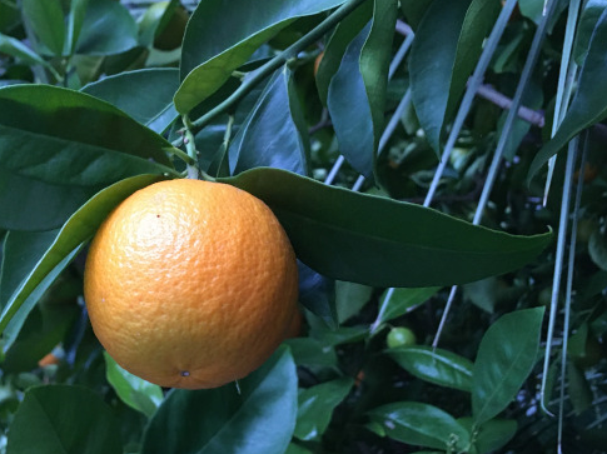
Prompt: I'm wondering whether the orange at column 192, row 284 is less wide than 3 cm. Write 1 for yes and 0 for no.
Response: 0

Prompt: The green leaf at column 383, row 235 — how long is it, in cm? Round it. Number only.
Response: 11

Prompt: please estimate depth for the green leaf at column 383, row 235
(in cm) Round it. Number only.
Response: 39

